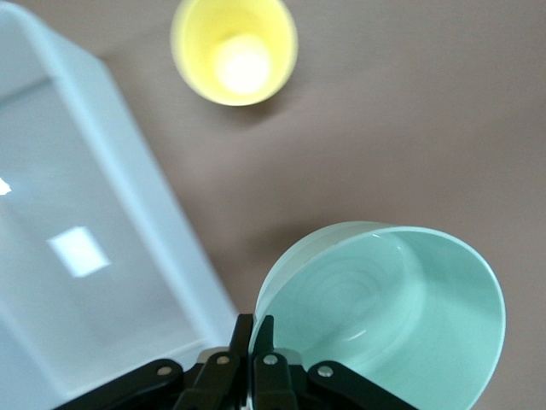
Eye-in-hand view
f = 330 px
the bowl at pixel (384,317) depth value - 7 inches
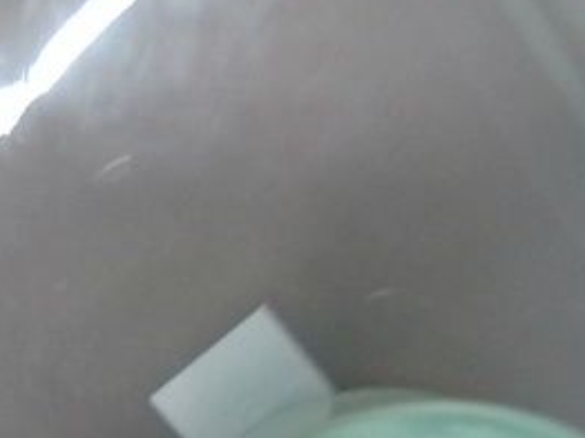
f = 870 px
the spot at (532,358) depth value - 8 inches
